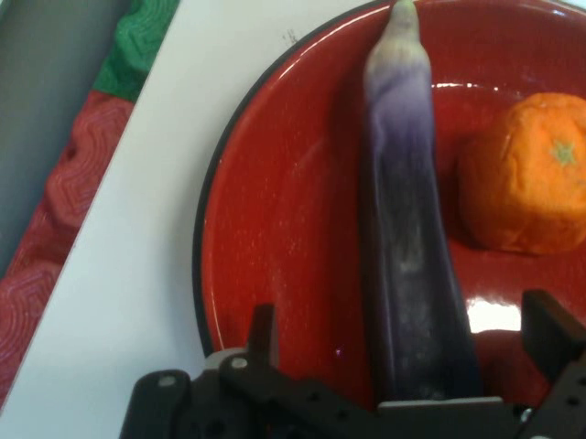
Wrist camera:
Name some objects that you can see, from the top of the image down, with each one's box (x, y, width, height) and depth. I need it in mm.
red plate: [194, 0, 392, 405], 246 mm
purple eggplant: [360, 0, 122, 401], 203 mm

